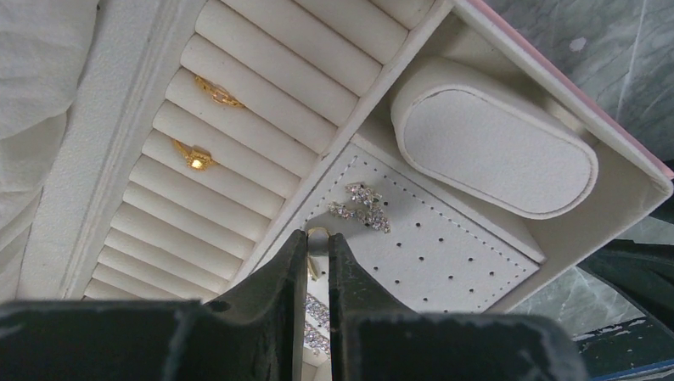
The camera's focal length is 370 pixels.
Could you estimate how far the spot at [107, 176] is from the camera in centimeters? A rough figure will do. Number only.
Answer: 14
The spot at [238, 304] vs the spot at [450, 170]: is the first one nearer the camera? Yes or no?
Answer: yes
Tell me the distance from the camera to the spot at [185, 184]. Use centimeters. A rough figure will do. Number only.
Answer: 15
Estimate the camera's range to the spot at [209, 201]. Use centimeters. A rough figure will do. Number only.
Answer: 16
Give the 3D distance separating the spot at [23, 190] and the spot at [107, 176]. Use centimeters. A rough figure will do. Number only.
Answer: 3
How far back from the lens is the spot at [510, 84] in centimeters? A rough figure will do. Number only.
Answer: 14
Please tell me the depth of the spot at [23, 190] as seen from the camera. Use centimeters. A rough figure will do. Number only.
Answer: 11
